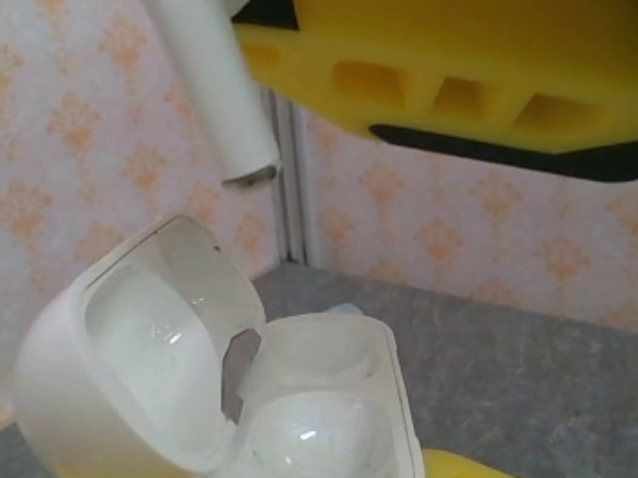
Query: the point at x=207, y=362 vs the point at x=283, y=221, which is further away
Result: the point at x=283, y=221
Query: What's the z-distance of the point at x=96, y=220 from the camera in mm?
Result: about 683 millimeters
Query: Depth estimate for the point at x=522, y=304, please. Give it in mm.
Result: about 777 millimeters
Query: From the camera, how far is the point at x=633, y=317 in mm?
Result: about 705 millimeters
